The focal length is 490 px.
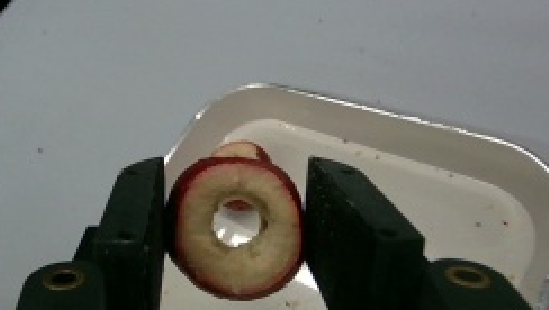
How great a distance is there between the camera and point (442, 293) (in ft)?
0.221

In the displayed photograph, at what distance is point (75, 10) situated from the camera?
38.6cm

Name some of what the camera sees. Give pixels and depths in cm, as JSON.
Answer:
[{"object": "tray", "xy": [507, 167], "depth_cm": 17.2}]

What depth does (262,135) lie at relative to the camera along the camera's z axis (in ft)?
0.755

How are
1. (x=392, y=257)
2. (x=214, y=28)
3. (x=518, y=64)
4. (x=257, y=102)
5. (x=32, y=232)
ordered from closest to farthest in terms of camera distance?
(x=392, y=257) → (x=518, y=64) → (x=257, y=102) → (x=32, y=232) → (x=214, y=28)

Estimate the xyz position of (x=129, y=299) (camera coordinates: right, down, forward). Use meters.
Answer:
(-0.021, 0.021, 0.068)

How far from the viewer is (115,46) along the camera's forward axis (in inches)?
13.02

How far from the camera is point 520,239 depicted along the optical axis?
0.547 ft

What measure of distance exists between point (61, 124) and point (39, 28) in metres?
0.144

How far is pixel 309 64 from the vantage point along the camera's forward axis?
0.816ft

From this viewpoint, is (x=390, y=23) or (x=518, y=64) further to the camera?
(x=390, y=23)

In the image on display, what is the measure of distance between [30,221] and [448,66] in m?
0.230

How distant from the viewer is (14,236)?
0.860 feet

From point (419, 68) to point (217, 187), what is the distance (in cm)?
16.3

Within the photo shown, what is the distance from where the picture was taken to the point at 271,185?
0.083 m

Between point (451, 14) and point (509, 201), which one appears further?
point (451, 14)

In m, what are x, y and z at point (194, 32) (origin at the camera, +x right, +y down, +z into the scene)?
(-0.050, -0.076, 0.301)

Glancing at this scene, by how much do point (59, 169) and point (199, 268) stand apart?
0.753ft
